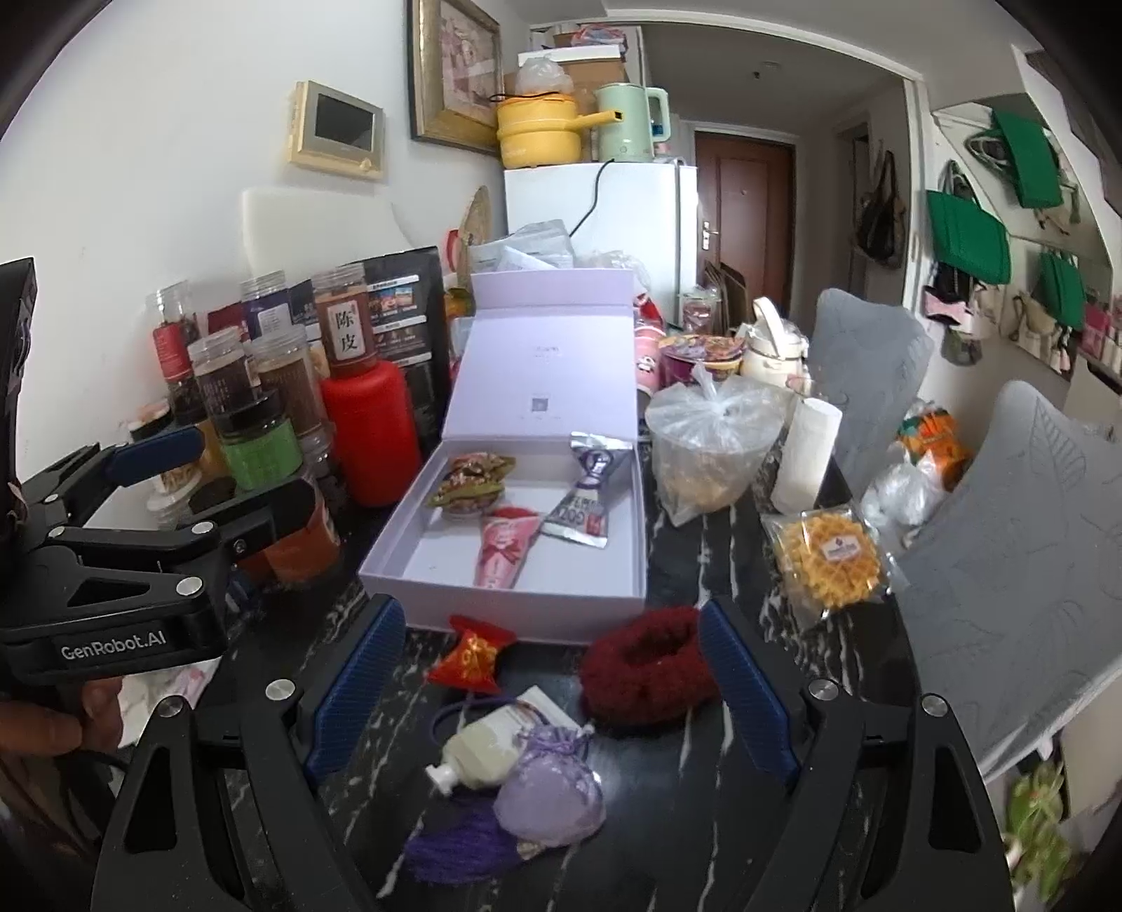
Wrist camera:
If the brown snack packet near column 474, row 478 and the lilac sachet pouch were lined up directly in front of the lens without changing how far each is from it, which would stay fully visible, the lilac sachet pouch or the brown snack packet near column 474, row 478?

the lilac sachet pouch

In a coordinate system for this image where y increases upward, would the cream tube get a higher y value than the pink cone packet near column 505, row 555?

no

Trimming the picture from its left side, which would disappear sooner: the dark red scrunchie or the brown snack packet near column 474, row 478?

the brown snack packet

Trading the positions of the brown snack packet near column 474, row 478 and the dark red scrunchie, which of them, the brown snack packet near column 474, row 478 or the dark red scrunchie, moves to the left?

the dark red scrunchie

